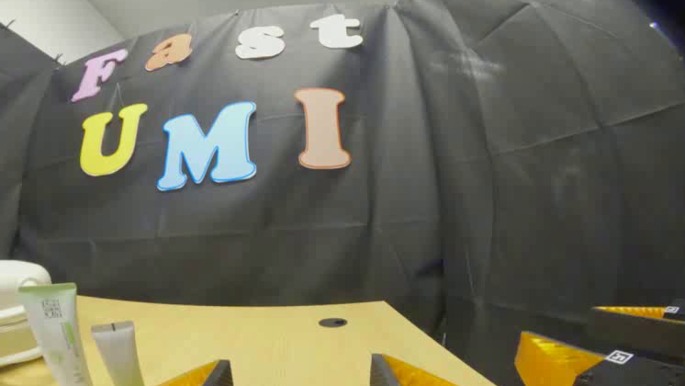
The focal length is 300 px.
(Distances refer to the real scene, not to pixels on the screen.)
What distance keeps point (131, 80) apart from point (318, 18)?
71.4 centimetres

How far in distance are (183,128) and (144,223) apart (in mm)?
338

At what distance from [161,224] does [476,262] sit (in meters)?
0.92

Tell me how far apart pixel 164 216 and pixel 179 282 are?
21.2cm

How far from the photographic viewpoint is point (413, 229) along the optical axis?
795 mm

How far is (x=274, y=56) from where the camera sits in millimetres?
852

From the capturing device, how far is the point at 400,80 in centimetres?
88.8

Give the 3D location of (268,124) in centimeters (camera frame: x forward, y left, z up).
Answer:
(79.6, 20.3, 22.5)

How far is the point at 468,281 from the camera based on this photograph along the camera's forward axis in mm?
796

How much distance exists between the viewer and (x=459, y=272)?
79.7cm

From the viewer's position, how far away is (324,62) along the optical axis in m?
0.87

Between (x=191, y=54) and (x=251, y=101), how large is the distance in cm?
34.3

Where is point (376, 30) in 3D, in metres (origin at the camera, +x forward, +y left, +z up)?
(0.933, -0.146, 0.684)

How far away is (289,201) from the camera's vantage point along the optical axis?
2.480 ft

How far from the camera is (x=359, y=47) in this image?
2.977 feet

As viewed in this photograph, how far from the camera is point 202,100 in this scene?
0.79 meters

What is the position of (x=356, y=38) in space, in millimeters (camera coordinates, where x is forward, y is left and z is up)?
(911, -71, 625)

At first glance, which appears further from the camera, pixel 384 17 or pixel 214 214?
pixel 384 17

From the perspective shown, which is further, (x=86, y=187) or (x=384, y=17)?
(x=384, y=17)

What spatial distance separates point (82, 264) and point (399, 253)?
96.6 centimetres
